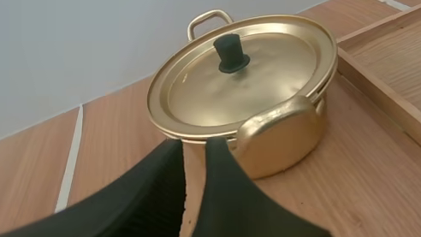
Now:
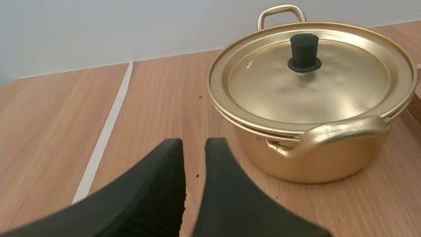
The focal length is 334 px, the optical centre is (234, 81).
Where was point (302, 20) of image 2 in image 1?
[229, 22]
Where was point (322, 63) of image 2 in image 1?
[250, 58]
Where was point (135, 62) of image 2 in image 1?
[85, 104]
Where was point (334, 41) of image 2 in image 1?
[259, 34]
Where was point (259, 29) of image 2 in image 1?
[190, 41]
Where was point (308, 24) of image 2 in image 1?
[233, 24]
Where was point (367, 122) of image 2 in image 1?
[291, 104]
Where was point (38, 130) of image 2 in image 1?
out of view
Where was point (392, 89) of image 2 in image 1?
[318, 65]
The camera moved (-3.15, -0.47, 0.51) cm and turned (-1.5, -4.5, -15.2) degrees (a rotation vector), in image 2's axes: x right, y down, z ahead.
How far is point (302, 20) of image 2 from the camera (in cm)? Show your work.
Match in image 1: (229, 22)
Lens distortion: small
Without the rotation = (229, 22) rotated by (1.5, 4.5, 15.2) degrees = (272, 17)
Disparity in x = 272 - 302 = -30 px
Pixels from centre = 272 - 234 = 38 px
Depth = (focal length × move right - pixels from centre × move ahead) / disparity = (334 × (-3.15) - 38 × 0.51) / (-30) = (-1052.1 - 19.38) / (-30) = -1071.48 / (-30) = 35.7 cm
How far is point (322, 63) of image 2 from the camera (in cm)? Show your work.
Match in image 1: (250, 58)
Lens distortion: small
Without the rotation = (250, 58) rotated by (1.5, 4.5, 15.2) degrees = (283, 58)
Disparity in x = 283 - 322 = -39 px
Pixels from centre = 283 - 234 = 49 px
Depth = (focal length × move right - pixels from centre × move ahead) / disparity = (334 × (-3.15) - 49 × 0.51) / (-39) = (-1052.1 - 24.99) / (-39) = -1077.09 / (-39) = 27.6 cm
